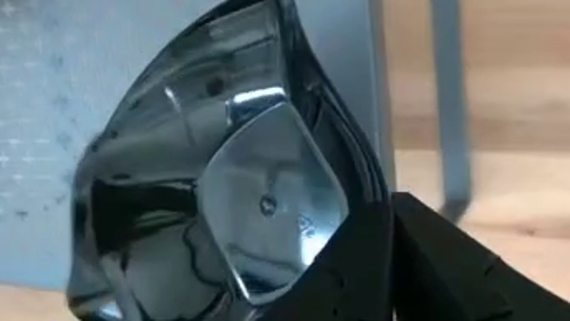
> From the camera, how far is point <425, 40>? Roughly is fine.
299 mm
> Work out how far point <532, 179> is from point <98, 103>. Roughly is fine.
222 mm
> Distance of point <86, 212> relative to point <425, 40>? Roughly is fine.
212 mm
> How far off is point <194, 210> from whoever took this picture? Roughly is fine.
142 mm
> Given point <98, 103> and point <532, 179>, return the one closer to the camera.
Point <98, 103>
